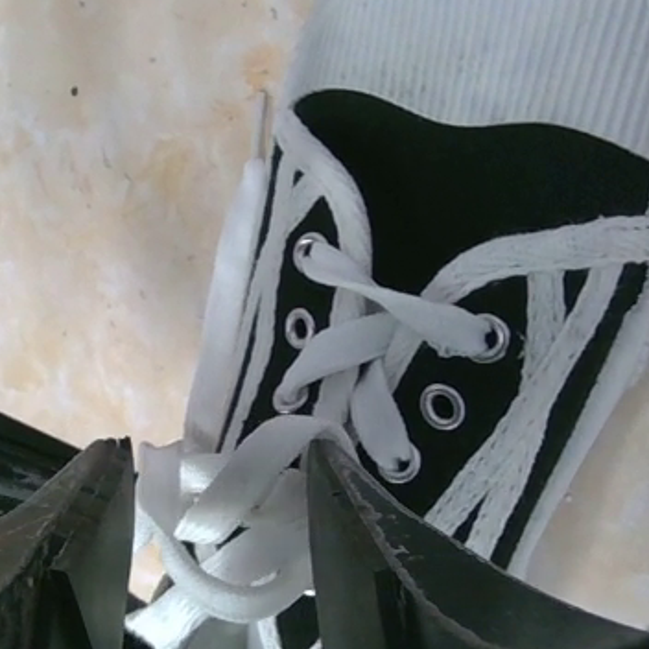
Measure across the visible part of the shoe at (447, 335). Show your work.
Actual size ≈ 9.3 cm
Edge pixels: (222, 242), (614, 404)
Size in the image = sqrt((614 - 222)^2 + (404 - 242)^2) = 424 px
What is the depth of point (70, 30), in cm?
26.2
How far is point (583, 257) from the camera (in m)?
0.13
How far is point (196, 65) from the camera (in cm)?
23.2
